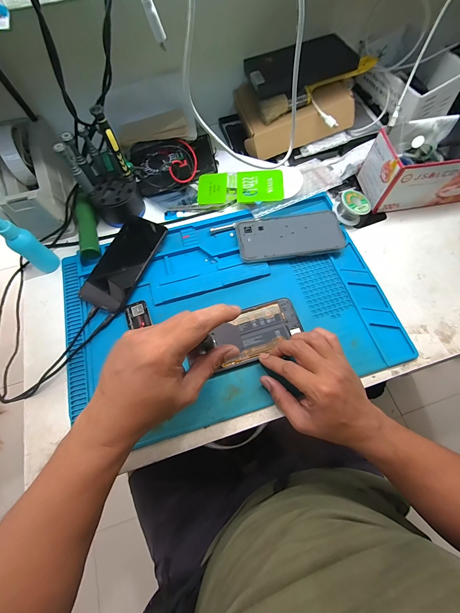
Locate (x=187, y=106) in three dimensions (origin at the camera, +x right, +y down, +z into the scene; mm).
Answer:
(-80, -373, 476)

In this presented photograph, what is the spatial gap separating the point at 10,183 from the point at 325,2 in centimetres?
59.0

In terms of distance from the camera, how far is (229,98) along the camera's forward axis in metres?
0.527

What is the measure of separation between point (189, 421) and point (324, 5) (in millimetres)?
685

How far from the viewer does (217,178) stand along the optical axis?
47.4 centimetres

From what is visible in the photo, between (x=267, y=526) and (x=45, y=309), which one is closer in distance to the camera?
(x=267, y=526)

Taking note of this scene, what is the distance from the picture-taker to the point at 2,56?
37.7 cm

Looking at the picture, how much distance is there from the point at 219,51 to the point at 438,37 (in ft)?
1.303

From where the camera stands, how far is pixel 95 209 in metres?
0.434

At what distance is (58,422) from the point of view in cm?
34.1

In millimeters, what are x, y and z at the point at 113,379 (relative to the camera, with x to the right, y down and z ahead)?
(-102, 64, 223)

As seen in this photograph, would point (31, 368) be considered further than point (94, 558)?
No

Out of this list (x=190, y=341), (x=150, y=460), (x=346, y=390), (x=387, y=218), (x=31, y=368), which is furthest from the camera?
(x=387, y=218)

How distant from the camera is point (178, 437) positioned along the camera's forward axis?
0.330 meters

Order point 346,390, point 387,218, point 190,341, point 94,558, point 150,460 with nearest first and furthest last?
point 190,341
point 346,390
point 150,460
point 387,218
point 94,558

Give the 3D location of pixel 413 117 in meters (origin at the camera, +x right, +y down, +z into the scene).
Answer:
(0.343, -0.353, 0.475)

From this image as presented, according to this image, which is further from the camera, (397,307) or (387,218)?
(387,218)

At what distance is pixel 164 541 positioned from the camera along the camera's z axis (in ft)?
1.347

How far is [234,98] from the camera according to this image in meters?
0.523

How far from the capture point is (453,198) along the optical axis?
44.7cm

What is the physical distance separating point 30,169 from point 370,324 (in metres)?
0.582

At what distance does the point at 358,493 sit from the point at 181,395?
349mm

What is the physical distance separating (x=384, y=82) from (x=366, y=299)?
446mm
